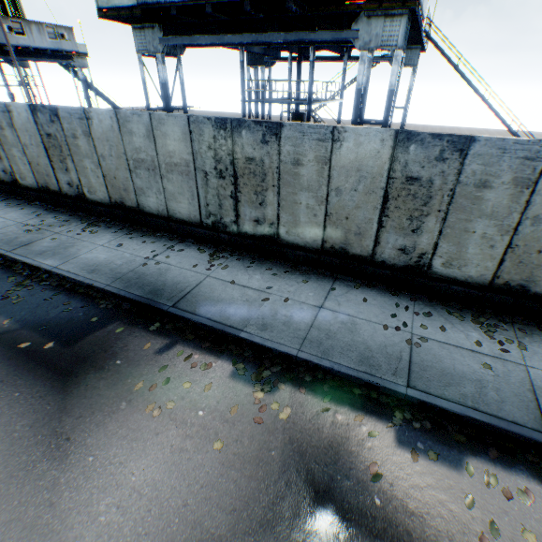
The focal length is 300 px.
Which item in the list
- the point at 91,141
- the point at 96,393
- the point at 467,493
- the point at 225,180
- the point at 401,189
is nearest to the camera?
the point at 467,493

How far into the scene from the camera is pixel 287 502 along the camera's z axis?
3687 mm

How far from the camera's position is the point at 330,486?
3.82m

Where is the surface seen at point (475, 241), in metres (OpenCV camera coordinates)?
(4.14, -0.61, 5.90)

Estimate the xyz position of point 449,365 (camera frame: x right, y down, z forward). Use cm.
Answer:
(314, 165, 516)

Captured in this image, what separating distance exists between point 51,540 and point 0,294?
5.96 meters

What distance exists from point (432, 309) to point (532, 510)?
140 inches

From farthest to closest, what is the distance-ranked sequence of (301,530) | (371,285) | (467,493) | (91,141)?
(91,141), (371,285), (467,493), (301,530)

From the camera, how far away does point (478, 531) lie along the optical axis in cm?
341

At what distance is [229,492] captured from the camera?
149 inches

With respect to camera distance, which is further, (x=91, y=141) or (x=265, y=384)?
(x=91, y=141)

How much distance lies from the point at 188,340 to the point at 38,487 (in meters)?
2.79

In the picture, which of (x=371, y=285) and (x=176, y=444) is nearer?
(x=176, y=444)

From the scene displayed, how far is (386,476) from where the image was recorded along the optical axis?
390cm

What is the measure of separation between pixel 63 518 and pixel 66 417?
4.55 feet

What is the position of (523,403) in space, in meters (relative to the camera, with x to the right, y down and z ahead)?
(3.91, 2.05, 4.53)

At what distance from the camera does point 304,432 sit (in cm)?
440

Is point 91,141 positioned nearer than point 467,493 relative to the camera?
No

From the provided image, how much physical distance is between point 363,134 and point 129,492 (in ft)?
22.4

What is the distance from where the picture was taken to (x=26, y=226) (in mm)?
10042

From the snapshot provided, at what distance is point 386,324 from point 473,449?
239 cm

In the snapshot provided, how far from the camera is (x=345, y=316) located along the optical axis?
625cm

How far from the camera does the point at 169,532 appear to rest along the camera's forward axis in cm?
347
